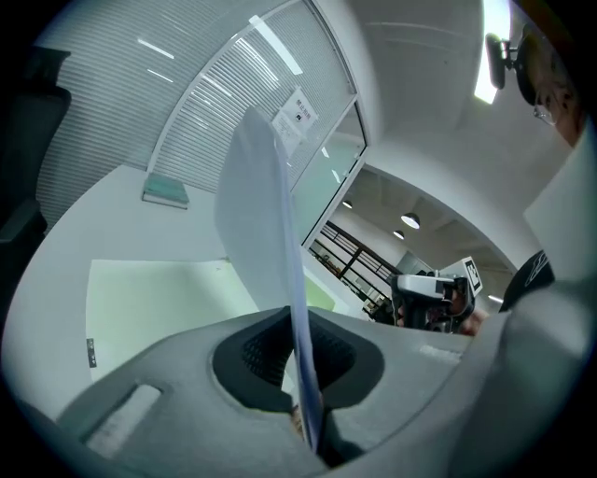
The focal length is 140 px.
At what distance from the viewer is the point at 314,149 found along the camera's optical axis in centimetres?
124.8

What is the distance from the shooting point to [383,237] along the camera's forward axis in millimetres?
5326

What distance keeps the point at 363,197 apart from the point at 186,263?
6.121 m

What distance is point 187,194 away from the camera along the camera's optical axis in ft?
1.912

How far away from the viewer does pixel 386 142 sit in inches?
75.00

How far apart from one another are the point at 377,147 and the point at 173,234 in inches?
111.81

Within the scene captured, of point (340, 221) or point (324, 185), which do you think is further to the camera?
point (340, 221)

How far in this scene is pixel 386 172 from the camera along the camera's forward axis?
1.897m

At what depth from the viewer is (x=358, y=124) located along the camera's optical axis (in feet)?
5.096

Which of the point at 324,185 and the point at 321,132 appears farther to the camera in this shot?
the point at 324,185

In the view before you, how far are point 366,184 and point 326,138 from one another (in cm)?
449.5

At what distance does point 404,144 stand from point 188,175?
2.929 m

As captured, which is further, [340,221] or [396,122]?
[340,221]

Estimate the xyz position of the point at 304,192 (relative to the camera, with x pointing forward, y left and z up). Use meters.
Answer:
(1.687, -0.099, 0.548)

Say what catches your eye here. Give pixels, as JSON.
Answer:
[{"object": "sheet", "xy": [256, 206]}]

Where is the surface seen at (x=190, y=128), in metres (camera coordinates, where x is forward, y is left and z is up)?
(0.538, 0.574, 0.591)

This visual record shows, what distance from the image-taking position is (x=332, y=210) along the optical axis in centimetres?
220.3

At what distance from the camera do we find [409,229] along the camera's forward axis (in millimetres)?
4775
